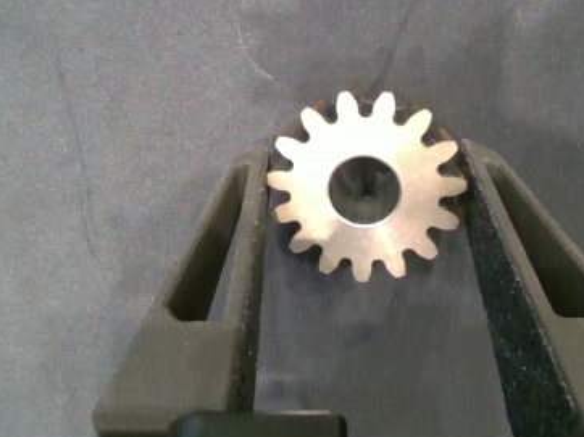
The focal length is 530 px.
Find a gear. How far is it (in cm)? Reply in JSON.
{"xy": [365, 184], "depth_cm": 12.4}
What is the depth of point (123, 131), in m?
0.140
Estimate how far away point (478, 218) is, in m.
0.104
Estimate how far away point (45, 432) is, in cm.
17.6
